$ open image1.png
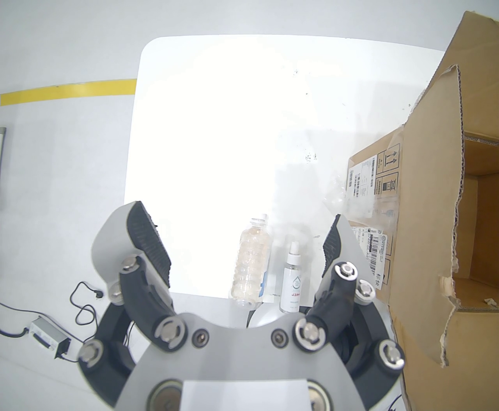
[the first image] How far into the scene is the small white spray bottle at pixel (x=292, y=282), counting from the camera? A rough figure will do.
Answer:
353 millimetres.
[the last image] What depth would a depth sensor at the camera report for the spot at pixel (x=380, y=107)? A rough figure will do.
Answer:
381 millimetres.
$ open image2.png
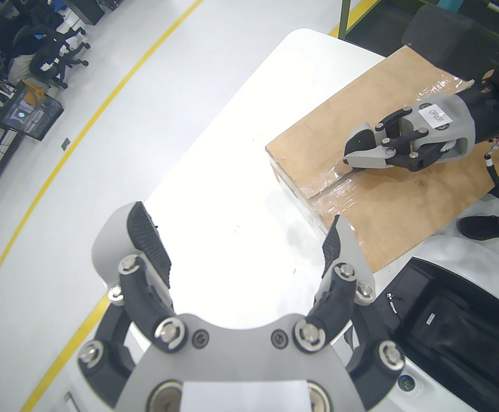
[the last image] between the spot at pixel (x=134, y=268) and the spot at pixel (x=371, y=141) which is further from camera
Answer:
The spot at pixel (x=371, y=141).
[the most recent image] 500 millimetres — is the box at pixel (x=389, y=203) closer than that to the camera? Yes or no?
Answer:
Yes.
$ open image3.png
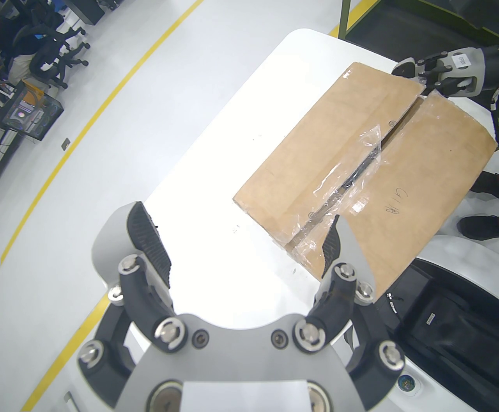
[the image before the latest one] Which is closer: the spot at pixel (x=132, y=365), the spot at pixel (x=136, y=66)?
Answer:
The spot at pixel (x=132, y=365).
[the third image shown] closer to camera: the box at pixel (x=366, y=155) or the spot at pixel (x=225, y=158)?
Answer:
The box at pixel (x=366, y=155).
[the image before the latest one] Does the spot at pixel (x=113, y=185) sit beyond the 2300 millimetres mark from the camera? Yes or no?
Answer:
No.
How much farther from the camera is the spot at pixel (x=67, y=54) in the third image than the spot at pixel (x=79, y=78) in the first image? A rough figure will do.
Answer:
907 millimetres.
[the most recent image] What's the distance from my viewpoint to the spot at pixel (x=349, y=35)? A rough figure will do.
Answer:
673 millimetres.
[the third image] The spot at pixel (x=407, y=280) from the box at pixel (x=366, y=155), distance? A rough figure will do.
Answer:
661 millimetres.
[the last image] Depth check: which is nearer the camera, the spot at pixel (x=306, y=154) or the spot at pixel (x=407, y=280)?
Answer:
The spot at pixel (x=306, y=154).
